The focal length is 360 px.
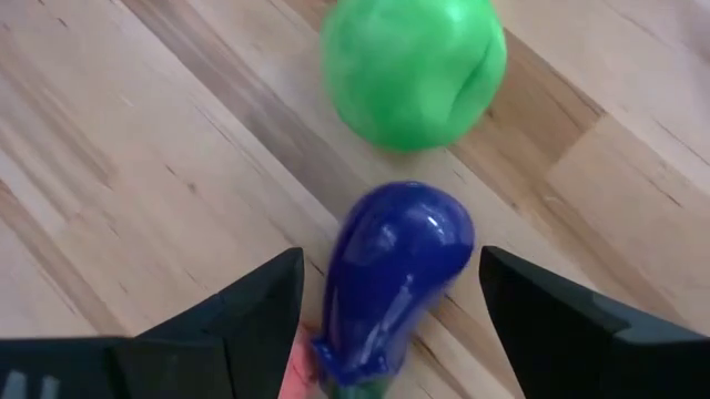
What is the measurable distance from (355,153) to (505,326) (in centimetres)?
7.2

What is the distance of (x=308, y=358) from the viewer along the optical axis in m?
0.109

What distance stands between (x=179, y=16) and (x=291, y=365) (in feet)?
0.452

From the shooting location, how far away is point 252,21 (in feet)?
0.449

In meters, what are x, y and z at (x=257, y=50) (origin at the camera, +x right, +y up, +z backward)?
(-0.039, 0.058, -0.136)

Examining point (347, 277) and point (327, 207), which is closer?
point (347, 277)

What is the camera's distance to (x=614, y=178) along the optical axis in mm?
114

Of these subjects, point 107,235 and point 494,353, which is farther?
point 107,235

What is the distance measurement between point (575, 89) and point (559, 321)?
0.274 feet

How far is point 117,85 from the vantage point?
14.5 centimetres

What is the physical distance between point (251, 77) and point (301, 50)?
2.1cm

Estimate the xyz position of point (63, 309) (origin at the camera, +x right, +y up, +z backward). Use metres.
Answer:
(-0.119, -0.043, -0.143)

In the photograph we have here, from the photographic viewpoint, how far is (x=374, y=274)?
0.091m

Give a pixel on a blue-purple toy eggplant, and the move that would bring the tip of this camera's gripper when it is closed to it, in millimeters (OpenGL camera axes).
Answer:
(394, 272), offset (-2, 1, 19)

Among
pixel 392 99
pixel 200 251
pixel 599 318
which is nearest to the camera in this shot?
pixel 599 318

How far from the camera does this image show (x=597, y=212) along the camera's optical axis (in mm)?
114

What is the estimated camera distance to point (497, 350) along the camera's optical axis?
0.117 m

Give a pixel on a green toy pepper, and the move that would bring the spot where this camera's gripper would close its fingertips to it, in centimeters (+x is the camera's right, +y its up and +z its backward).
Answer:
(413,71), offset (0.2, 4.9, 2.4)

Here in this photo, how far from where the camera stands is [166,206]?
138mm
